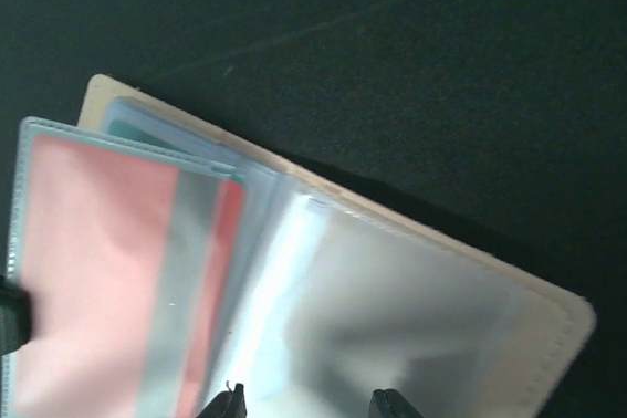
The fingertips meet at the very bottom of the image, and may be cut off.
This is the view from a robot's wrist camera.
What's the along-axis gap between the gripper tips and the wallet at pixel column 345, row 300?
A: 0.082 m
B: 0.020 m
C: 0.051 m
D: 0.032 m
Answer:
B: 0.020 m
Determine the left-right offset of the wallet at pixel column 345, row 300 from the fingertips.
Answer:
right: 0.009 m
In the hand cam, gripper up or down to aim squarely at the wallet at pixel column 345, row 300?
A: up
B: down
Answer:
A: up
